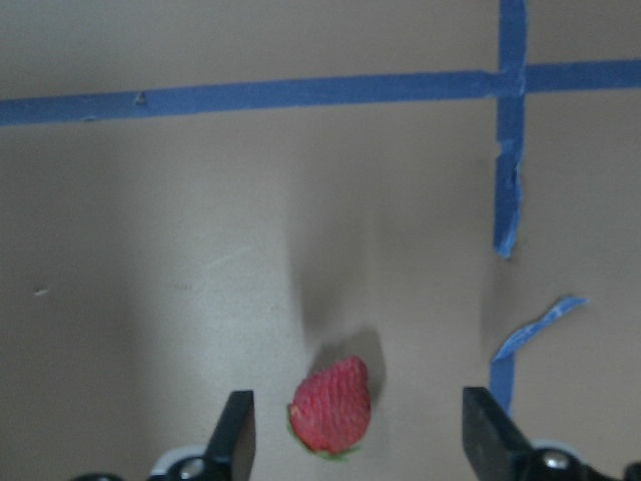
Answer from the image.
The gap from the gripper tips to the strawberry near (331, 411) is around 0.9 cm.
